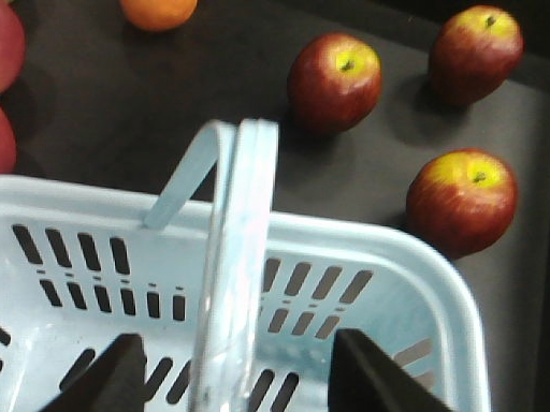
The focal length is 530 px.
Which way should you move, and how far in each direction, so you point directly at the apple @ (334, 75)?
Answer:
80 millimetres right; 37 millimetres up
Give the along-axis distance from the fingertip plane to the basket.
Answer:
188 millimetres
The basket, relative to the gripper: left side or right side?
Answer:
left
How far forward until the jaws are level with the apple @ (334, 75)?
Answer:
332 millimetres
